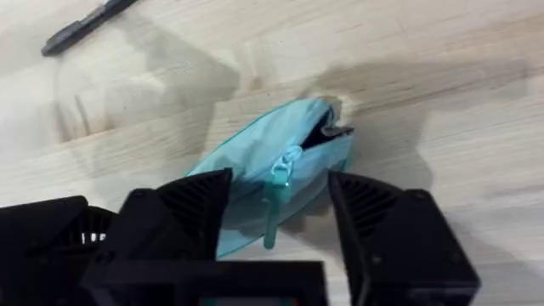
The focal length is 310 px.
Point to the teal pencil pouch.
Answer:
(273,161)

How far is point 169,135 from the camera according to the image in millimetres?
318

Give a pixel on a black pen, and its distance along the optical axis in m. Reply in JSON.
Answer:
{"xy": [80, 31], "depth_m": 0.325}

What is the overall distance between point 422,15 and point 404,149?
0.110 meters

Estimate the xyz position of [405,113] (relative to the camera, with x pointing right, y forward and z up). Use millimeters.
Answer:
(109, 263, 30)

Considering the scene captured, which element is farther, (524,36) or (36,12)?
(36,12)

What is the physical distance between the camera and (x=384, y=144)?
0.886ft

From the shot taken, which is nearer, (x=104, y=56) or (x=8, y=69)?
(x=104, y=56)

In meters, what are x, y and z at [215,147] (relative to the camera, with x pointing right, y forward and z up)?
(-0.059, 0.307, 0.001)

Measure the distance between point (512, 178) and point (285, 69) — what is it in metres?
0.209

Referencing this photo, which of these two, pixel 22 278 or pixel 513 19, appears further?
pixel 513 19

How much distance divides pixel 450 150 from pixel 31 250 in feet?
0.991

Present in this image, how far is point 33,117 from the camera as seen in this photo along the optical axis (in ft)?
1.173

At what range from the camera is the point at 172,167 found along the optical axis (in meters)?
0.322

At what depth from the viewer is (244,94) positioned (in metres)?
0.295

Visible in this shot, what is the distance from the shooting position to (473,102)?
0.250 m

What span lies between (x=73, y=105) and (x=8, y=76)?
0.309 feet

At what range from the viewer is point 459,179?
0.851 feet

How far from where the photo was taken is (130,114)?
1.071 ft
